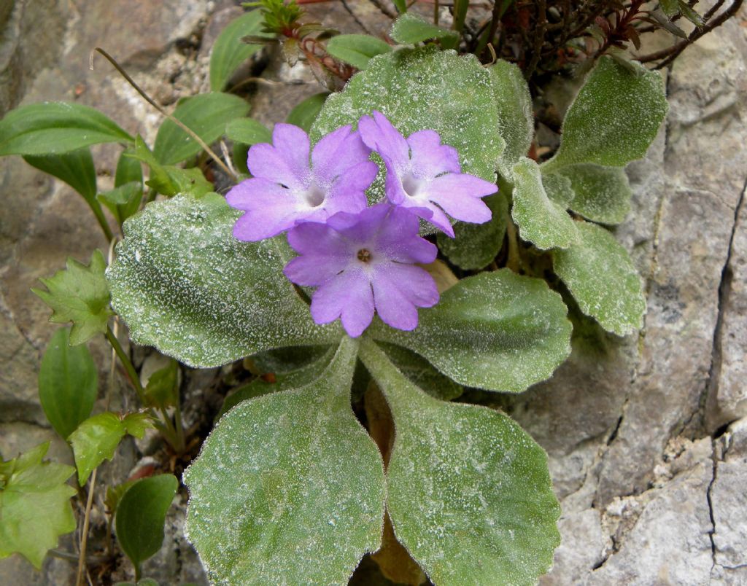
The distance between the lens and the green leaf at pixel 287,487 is 0.195 m.
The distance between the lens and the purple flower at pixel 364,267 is 0.182 m.
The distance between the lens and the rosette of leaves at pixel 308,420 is 0.203 m.
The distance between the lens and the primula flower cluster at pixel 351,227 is 0.175 m.
